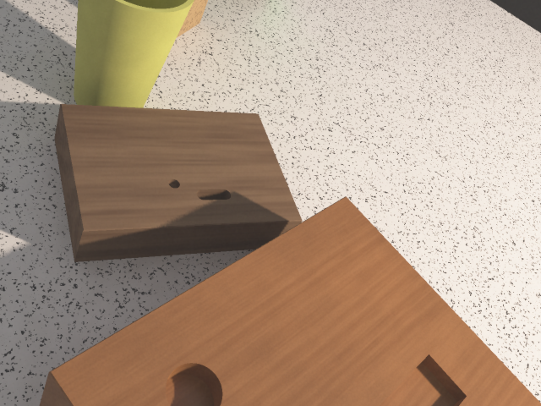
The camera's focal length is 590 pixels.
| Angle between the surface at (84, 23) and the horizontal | 84° |
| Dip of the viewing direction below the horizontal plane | 45° |
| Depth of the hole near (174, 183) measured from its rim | 0.4 cm |
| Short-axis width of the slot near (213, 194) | 0.8 cm |
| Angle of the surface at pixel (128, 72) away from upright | 6° |
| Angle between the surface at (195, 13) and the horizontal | 90° |
